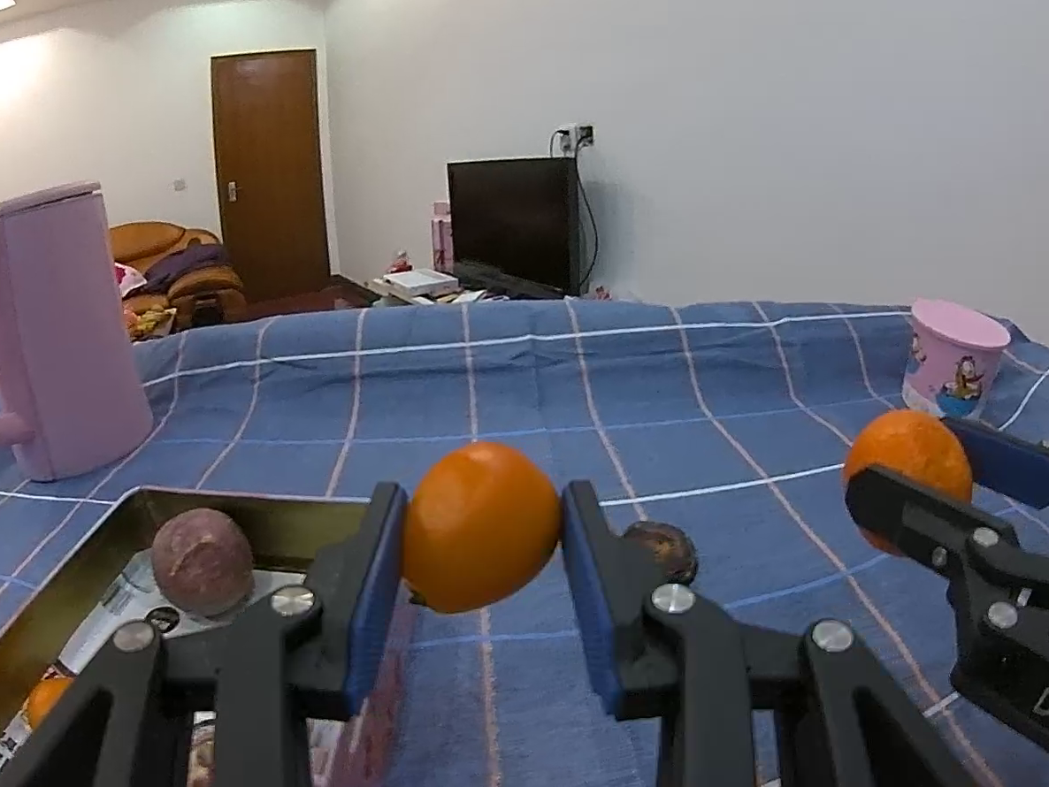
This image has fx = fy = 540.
After rotating the image 180 degrees, is the purple round fruit at (200, 556) on the right or left of the orange at (486, 515)?
Answer: Right
Towing the orange at (486, 515) and the lilac kettle away from the lens together, is the orange at (486, 515) the trailing one?
Answer: Yes
If the orange at (486, 515) stays put and the purple round fruit at (200, 556) is nudged so they separate, which way is the purple round fruit at (200, 556) nudged, right or left, as the camera sees it?
Answer: Left
Would the test x > width / 2 evaluate to true for the lilac kettle?
Answer: No
If the camera may only move in a straight line, which of the purple round fruit at (200, 556) or the lilac kettle is the shorter trip to bump?
Answer: The purple round fruit
Suppose the orange at (486, 515) and the purple round fruit at (200, 556) traded spots. Would the orange at (486, 515) then be farther from the camera than the purple round fruit at (200, 556)?
Answer: Yes
